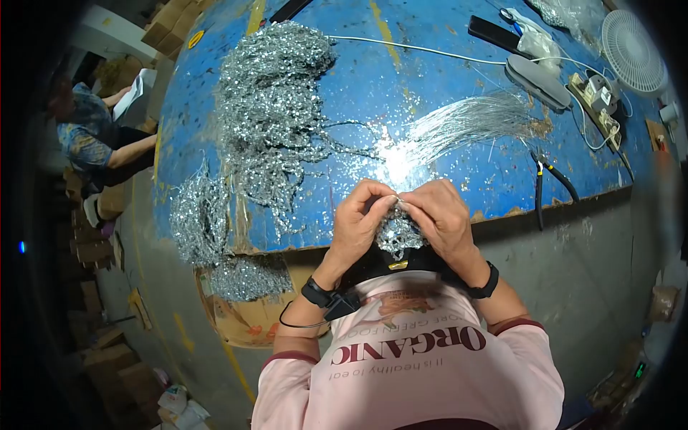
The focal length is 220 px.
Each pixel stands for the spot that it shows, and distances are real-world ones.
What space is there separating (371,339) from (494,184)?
1.010 feet

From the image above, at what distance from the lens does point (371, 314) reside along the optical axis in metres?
0.316

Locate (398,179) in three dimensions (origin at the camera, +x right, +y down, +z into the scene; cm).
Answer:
(6.4, -5.2, 35.6)

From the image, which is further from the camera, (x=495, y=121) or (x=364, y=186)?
(x=495, y=121)

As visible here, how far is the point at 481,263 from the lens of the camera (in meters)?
0.279

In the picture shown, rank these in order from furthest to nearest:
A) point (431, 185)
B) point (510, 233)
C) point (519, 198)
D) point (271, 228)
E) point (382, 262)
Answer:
point (510, 233), point (382, 262), point (271, 228), point (519, 198), point (431, 185)

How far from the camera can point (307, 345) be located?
33.2 centimetres

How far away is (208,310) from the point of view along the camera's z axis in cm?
103.0

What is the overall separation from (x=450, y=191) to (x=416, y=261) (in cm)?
30.1

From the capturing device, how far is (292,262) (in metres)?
0.853

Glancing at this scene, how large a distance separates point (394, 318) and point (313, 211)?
223 millimetres

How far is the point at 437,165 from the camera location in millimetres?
343

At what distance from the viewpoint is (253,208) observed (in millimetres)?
408

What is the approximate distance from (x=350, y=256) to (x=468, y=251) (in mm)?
158

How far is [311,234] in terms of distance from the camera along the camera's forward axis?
38.0 cm

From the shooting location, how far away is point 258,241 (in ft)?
1.309

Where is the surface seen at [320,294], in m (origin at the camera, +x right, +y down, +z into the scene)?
(-0.057, 0.122, 0.304)

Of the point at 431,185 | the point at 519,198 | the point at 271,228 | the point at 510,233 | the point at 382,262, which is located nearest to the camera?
the point at 431,185

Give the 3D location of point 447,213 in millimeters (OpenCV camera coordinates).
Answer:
(102, 2, 241)

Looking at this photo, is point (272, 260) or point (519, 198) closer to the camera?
point (519, 198)

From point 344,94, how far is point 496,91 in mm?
298

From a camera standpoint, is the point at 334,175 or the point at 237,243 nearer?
the point at 334,175

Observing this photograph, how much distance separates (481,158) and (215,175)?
0.551 meters
